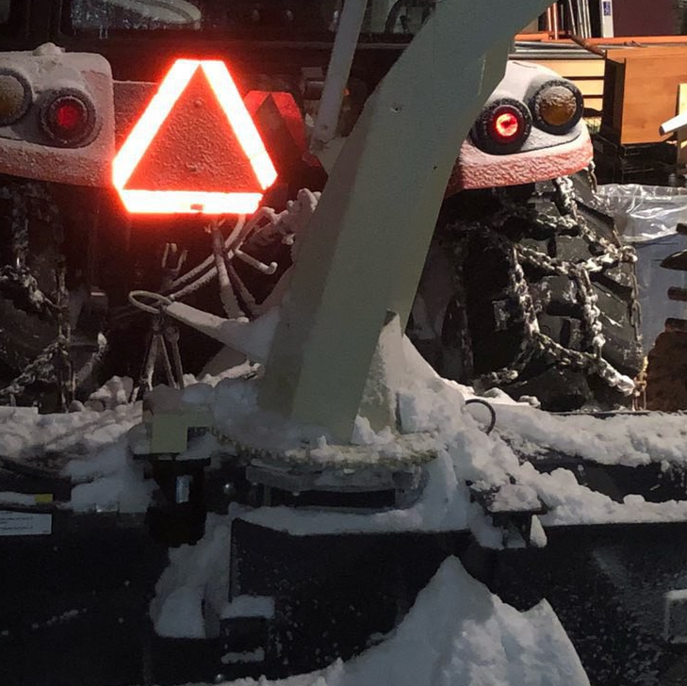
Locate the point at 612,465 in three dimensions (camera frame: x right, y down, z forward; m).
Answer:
(0.42, 0.19, 2.54)

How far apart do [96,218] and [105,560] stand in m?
1.18

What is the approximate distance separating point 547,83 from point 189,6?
2.78 feet

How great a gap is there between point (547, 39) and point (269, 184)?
26.8ft

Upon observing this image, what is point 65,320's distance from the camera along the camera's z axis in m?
3.22

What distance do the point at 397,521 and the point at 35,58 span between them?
1.41m

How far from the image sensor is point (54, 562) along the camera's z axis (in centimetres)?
242

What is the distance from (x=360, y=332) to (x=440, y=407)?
232 millimetres

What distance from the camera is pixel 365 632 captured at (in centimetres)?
239

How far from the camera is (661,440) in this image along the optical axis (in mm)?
2608

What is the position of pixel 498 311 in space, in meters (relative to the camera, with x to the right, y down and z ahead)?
(0.34, -0.07, 3.42)

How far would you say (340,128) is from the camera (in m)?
3.61

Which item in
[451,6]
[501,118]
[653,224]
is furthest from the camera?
[653,224]

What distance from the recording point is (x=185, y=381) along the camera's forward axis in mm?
2784

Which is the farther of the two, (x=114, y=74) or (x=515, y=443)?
(x=114, y=74)

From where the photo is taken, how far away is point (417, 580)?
238 centimetres

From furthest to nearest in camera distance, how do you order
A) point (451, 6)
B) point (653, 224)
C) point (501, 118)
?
1. point (653, 224)
2. point (501, 118)
3. point (451, 6)

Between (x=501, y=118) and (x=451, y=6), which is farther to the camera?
(x=501, y=118)

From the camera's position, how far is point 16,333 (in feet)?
10.2

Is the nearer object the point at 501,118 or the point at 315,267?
the point at 315,267

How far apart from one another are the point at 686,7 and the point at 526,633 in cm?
996

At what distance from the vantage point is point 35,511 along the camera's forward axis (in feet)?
7.78

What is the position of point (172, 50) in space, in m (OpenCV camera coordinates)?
(-0.40, -0.68, 3.48)
